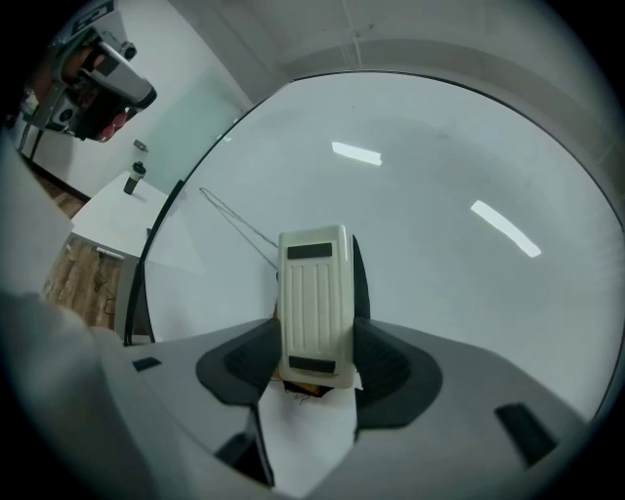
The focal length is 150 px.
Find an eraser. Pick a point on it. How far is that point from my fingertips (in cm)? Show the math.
Where the fingertips would meet: pixel (305, 318), depth ≈ 10.7 cm
Eraser: pixel (315, 298), depth ≈ 9.2 cm
Ahead = object depth - fingertip depth = 9.2 - 10.7 = -1.5 cm
Right of the fingertips ≈ 0.7 cm
Down from the fingertips ≈ -2.1 cm
Distance = √(ahead² + right² + down²) = √((-1.5)² + 0.7² + (-2.1)²) = 2.7 cm
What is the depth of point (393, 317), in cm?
9.3
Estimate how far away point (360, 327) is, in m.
0.078
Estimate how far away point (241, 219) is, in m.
0.183
